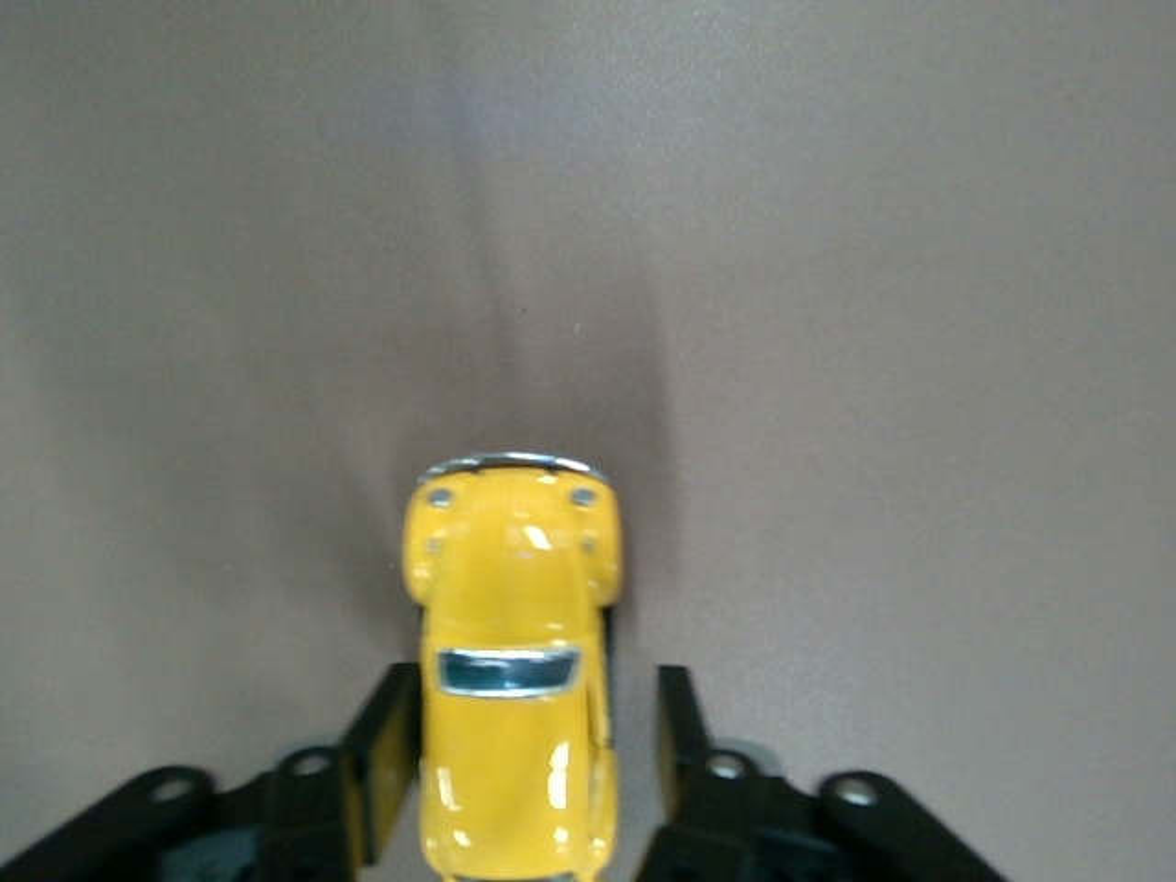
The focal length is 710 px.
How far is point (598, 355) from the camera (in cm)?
16.1
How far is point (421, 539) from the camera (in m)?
0.143
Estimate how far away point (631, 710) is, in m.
0.172
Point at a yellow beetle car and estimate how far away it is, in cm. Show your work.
Location: (511, 533)
Edges: (421, 667), (607, 667)
Size in pixels = 607 - 421 = 186 px
Actual size: about 3.7 cm
Distance from the camera = focal length * actual size / size in pixels = 710 * 3.7 / 186 = 14.1 cm
